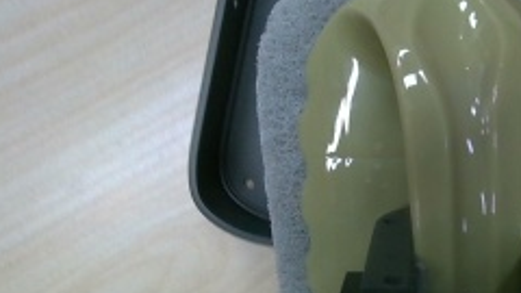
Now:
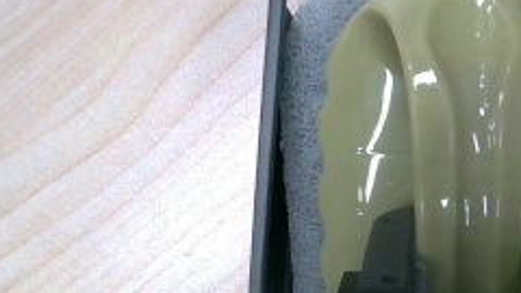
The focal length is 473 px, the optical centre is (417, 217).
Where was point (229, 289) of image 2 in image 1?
[187, 108]
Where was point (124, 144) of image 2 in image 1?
out of view
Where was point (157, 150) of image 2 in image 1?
[148, 0]
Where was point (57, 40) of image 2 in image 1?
out of view
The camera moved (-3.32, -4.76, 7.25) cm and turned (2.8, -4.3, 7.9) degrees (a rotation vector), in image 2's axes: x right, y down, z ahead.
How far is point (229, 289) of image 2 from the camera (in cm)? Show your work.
In image 1: (187, 108)
Lens distortion: small
Without the rotation = (187, 108) rotated by (-2.8, 4.3, -7.9) degrees = (220, 164)
Shift in y = 164 - 289 = -125 px
Pixels from centre = 164 - 217 = -53 px
Depth = (focal length * move down - pixels from centre * move ahead) / shift = (473 * (-4.76) - (-53) * 7.25) / (-125) = (-2251.48 - (-384.25)) / (-125) = -1867.23 / (-125) = 14.9 cm
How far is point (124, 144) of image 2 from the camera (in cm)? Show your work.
In image 1: out of view, so can't triangulate
Depth by eye ~ 14.0 cm
